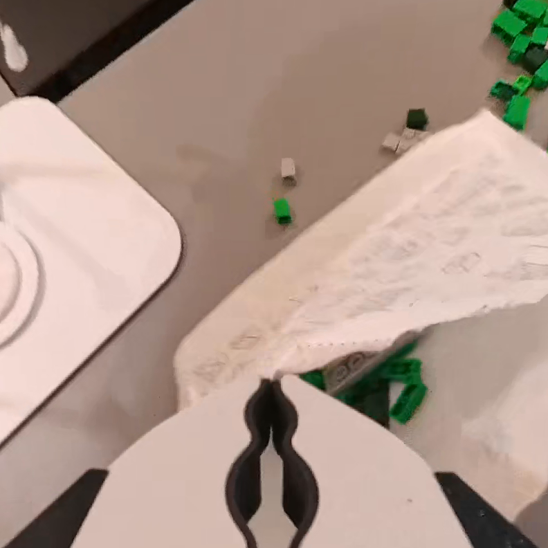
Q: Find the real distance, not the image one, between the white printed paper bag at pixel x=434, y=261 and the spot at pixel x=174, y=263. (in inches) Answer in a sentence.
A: The distance separating the white printed paper bag at pixel x=434, y=261 and the spot at pixel x=174, y=263 is roughly 8.4 inches.
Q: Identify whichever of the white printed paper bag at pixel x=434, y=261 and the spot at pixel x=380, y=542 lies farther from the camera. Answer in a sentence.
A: From the camera's viewpoint, the farther of the white printed paper bag at pixel x=434, y=261 and the spot at pixel x=380, y=542 is the white printed paper bag at pixel x=434, y=261.
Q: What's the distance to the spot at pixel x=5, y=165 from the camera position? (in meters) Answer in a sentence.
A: Along the camera's viewing axis, the spot at pixel x=5, y=165 is 0.379 meters out.
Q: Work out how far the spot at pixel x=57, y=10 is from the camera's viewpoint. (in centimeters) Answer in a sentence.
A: Relative to the camera, the spot at pixel x=57, y=10 sits at a depth of 42.7 centimeters.
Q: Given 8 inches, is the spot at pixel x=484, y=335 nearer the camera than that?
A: yes
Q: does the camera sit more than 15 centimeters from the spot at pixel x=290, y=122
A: yes
